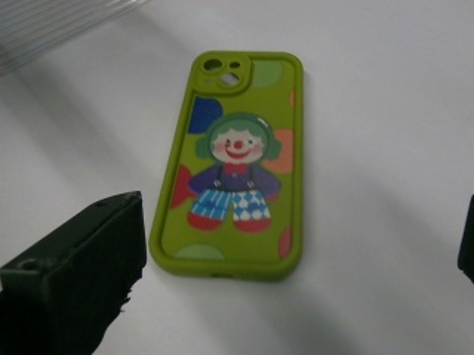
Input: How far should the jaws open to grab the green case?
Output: ~2.9 inches.
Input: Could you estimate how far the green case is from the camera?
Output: ~6.2 inches.
